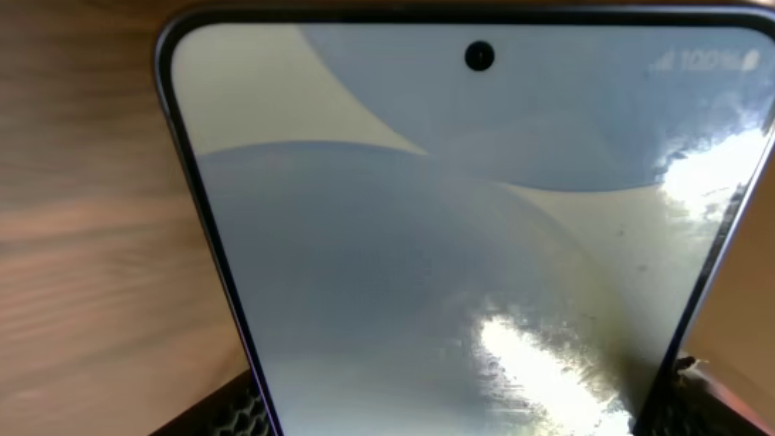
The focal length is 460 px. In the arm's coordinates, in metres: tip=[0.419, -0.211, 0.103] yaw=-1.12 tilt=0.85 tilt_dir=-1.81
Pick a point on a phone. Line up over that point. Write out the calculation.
Phone: at (471, 166)
Where the gripper would land: (435, 393)
Offset right in the image ≈ 0.015 m
Offset up in the image ≈ 0.051 m
Image right, in the arm's axes = (cos(yaw), sin(yaw)) = (cos(-1.12), sin(-1.12)) = (0.436, -0.900)
Image up, in the arm's axes = (-sin(yaw), cos(yaw)) = (0.900, 0.436)
Move = offset right × image right + offset up × image up = 0.015 × (0.436, -0.900) + 0.051 × (0.900, 0.436) = (0.052, 0.009) m
Target = tip + move = (0.419, -0.211) + (0.052, 0.009) = (0.471, -0.202) m
Length of the move = √(0.052² + 0.009²) = 0.053 m
Lined up before moving (within 0.02 m)? 0.053 ≥ 0.02, so no
